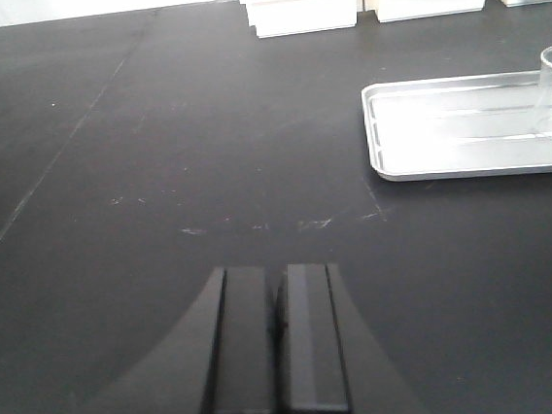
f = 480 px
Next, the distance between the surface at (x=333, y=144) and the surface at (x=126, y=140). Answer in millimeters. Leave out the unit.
201
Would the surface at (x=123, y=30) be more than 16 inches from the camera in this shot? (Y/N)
Y
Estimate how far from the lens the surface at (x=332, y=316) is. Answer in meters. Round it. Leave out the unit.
0.10
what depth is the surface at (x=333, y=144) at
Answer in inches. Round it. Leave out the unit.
16
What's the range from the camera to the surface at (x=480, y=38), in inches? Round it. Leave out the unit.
21
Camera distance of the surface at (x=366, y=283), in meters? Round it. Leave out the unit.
0.29
